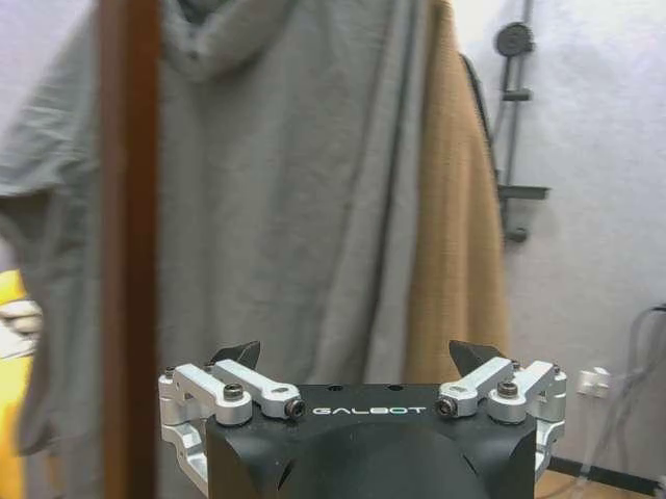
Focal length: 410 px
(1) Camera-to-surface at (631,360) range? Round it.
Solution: approx. 151 cm
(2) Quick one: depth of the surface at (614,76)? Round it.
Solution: approx. 148 cm
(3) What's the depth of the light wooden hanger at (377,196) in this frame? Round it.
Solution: I can't answer that: there isn't a light wooden hanger in the photo.
